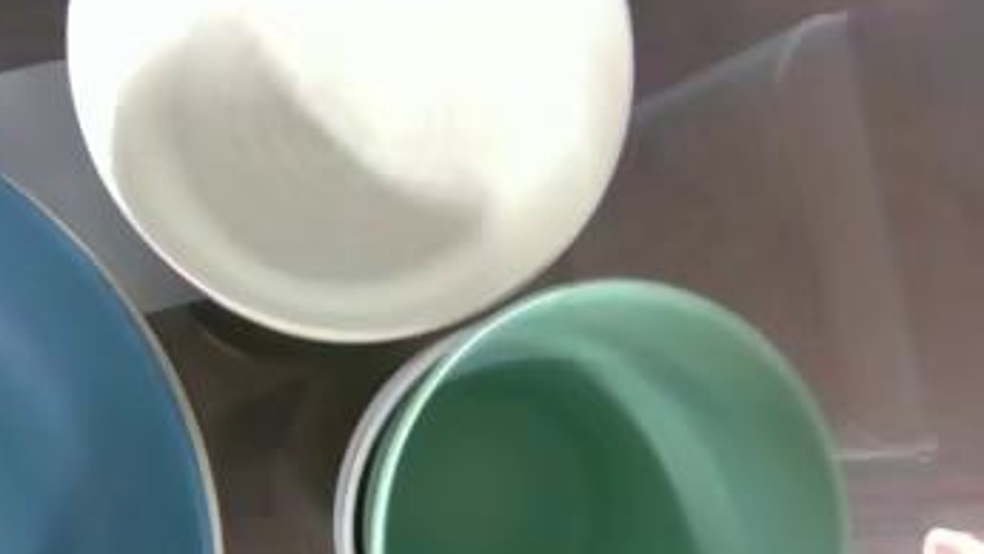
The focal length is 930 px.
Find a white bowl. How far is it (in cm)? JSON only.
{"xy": [349, 58], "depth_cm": 23.3}
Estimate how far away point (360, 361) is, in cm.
26.2
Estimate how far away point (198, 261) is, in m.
0.205
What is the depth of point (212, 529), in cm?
19.1
